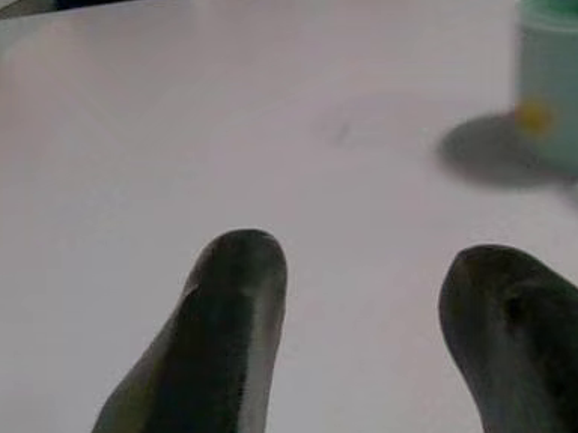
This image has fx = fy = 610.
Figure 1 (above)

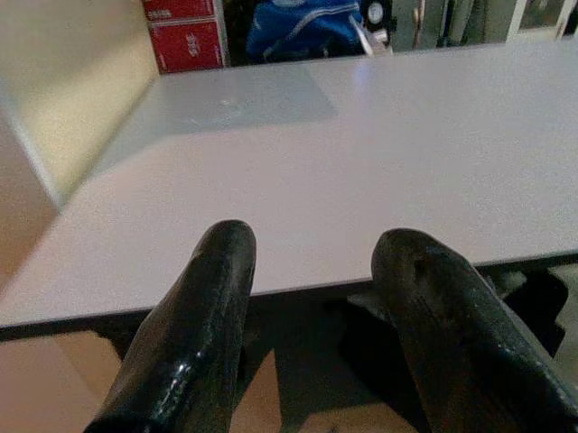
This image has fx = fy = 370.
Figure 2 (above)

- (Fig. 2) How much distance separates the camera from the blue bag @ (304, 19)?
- 81.0 cm
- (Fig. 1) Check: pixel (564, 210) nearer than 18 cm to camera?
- Nope
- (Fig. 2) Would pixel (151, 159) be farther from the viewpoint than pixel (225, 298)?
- Yep
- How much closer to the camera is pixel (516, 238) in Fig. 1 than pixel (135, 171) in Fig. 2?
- 10.8 cm
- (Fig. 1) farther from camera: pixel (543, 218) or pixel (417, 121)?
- Pixel (417, 121)
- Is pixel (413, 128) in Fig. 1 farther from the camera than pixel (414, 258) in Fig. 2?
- Yep
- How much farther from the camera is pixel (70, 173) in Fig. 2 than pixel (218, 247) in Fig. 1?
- 27.7 cm
